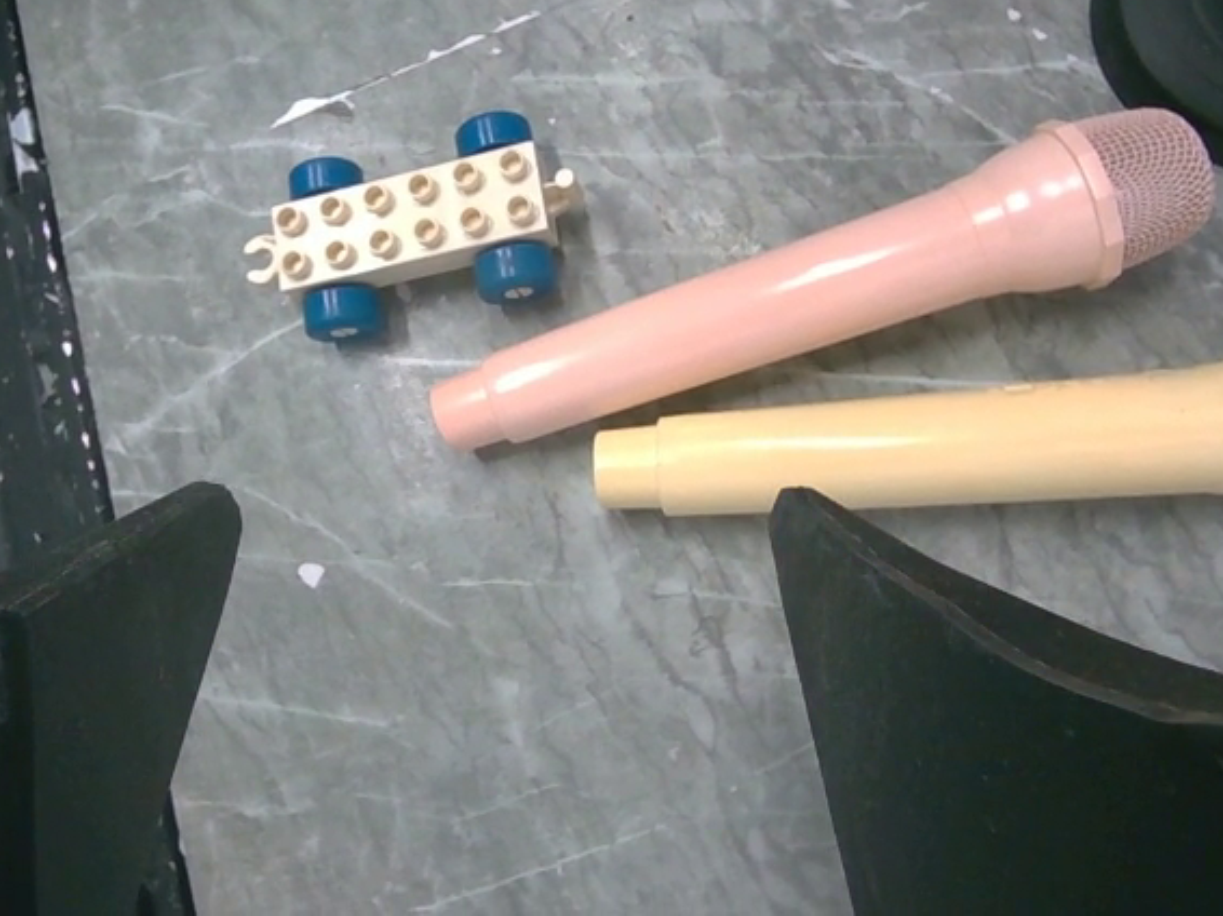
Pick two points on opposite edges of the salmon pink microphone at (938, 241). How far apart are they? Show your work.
True span ≈ 21.7 cm
Endpoints: (473, 367), (1215, 167)
Span in the image = √((1215 − 473)² + (367 − 167)²) = 768 px
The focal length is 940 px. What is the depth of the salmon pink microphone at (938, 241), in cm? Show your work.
Depth = focal length × true span / span in the image = 940 × 21.7 / 768 = 26.6 cm
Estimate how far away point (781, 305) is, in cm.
27.9
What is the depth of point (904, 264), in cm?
27.0
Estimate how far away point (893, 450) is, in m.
0.267
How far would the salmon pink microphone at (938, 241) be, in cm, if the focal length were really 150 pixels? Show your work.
Depth = focal length × true span / span in the image = 150 × 21.7 / 768 = 4.2 cm
